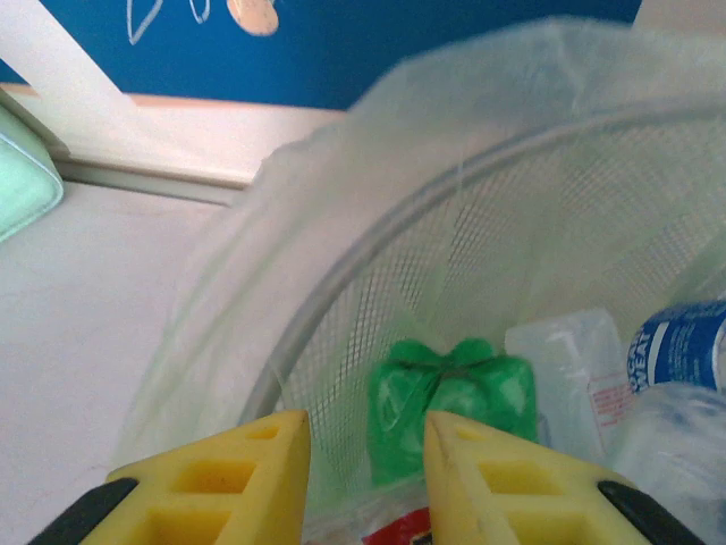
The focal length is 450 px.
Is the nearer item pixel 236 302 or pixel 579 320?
pixel 236 302

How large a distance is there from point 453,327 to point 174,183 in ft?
1.58

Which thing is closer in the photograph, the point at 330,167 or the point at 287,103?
the point at 330,167

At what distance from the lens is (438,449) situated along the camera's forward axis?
0.253ft

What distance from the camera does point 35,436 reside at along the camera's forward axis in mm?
442

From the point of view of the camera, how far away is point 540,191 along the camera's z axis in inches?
5.40

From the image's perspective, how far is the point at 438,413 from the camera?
8.8 centimetres

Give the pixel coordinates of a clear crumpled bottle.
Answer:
(675, 449)

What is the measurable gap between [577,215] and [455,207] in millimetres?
59

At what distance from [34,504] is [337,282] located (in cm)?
47.7

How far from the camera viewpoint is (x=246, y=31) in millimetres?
309

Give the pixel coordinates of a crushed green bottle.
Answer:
(453,393)

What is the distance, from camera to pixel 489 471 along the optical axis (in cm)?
7.1

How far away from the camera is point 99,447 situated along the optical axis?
0.42m

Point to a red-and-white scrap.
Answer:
[397, 530]

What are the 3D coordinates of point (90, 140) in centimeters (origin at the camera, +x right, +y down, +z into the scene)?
(-33.0, -16.1, 53.9)

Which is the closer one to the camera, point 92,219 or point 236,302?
point 236,302

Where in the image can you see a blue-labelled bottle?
[682,348]

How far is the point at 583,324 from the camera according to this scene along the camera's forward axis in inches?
8.39

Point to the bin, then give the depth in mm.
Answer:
(342, 330), 122 mm

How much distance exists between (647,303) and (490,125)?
0.14 meters

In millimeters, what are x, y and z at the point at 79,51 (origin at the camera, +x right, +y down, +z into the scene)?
(-246, -193, 386)
